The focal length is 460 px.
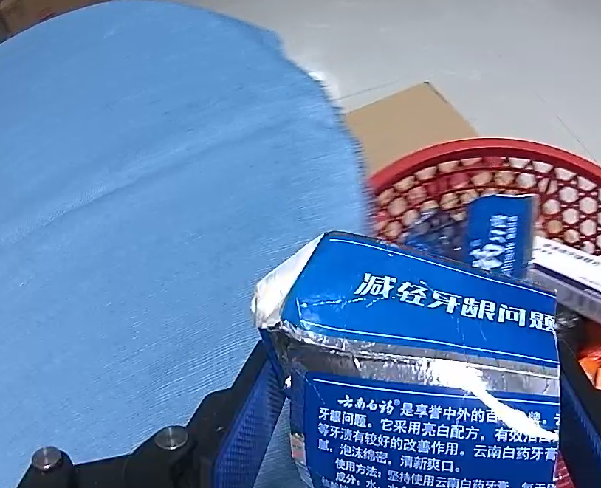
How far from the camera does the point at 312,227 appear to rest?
0.731 ft

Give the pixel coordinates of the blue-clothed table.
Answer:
(40, 242)

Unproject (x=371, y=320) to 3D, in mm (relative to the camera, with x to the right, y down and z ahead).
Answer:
(16, 17, 99)

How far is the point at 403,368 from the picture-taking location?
0.298 ft

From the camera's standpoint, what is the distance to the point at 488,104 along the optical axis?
1071mm

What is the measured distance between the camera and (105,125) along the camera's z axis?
12.47 inches

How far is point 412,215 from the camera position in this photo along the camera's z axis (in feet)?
1.03

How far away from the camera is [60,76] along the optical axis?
15.41 inches

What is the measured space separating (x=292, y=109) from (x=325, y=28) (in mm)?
1307

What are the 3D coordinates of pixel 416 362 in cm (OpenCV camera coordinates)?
(2.4, 2.5, 9.1)

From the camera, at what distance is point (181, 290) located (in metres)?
0.22

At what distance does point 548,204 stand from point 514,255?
0.260ft

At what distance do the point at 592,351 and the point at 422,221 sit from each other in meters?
0.15

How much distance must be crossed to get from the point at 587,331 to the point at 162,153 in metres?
0.30

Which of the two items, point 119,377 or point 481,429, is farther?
point 119,377

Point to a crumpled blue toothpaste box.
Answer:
(432,449)

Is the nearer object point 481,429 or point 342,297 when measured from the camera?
point 481,429

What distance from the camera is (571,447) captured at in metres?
0.08

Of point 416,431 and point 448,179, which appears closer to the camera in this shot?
point 416,431
